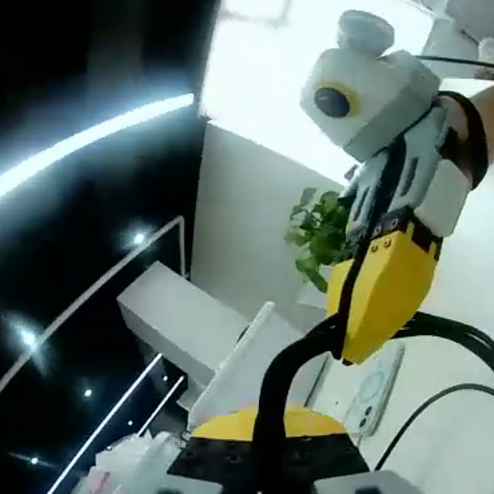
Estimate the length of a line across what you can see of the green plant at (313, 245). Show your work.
True span: about 29.6 cm
Endpoints: (306, 278), (326, 192)
Span in the image = sqrt((326 - 306)^2 + (278 - 192)^2) = 88 px
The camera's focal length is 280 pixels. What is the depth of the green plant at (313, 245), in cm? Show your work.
Distance from the camera = focal length * true span / span in the image = 280 * 29.6 / 88 = 94.2 cm
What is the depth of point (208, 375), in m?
2.890
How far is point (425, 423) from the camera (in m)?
0.217
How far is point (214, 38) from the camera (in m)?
2.014
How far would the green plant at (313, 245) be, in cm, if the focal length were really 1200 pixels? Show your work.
Distance from the camera = focal length * true span / span in the image = 1200 * 29.6 / 88 = 403.6 cm
